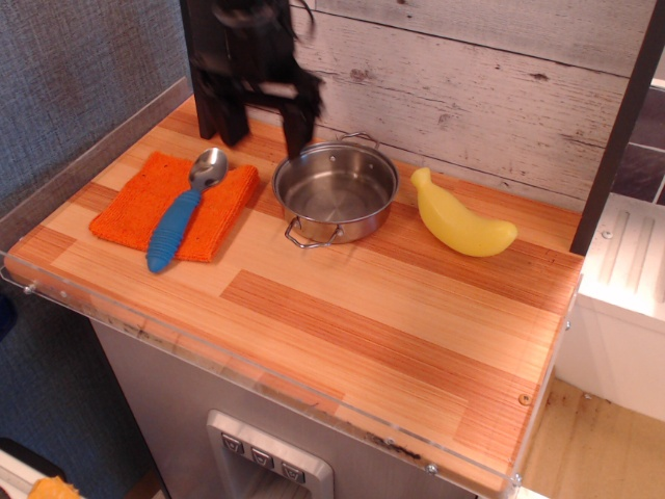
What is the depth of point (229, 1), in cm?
39.8
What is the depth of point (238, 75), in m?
0.438
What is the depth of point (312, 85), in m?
0.424
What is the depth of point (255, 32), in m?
0.407
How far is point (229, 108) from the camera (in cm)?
47.5
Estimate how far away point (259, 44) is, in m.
0.414
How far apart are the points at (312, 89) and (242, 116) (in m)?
0.086
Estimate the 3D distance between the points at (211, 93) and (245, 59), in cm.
4.5
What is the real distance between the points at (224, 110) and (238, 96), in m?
0.017
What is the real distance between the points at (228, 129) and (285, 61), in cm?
7.1
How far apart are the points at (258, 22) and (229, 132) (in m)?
0.104
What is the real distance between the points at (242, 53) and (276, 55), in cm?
2.6
